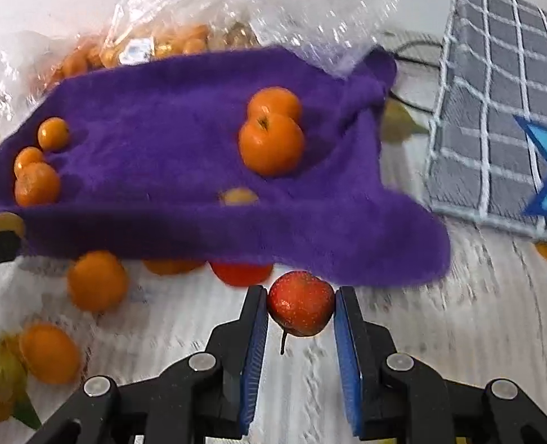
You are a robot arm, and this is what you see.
point [332, 403] vs point [285, 228] nearer camera: point [332, 403]
camera distance difference point [76, 189] vs point [287, 364]: 9.4 cm
point [37, 321]/point [28, 88] farther from lens: point [28, 88]
point [133, 5] distance from lens: 38.6 cm
distance between point [285, 228] and point [37, 321]: 17.0 cm
true distance point [287, 364] to point [332, 403]: 2.8 cm
